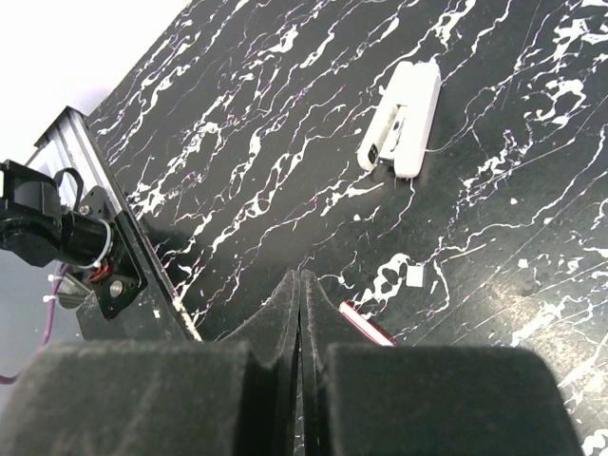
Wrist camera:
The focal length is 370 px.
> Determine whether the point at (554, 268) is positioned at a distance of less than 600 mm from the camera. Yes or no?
yes
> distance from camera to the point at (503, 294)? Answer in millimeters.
That's 268 mm.
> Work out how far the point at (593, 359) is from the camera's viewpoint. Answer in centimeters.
Somewhere near 23.5 cm.
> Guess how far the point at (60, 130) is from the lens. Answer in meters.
Close to 0.647 m.
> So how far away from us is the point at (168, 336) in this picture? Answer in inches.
15.8 in, roughly.
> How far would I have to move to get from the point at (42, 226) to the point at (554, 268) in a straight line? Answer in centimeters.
approx 46.4 cm
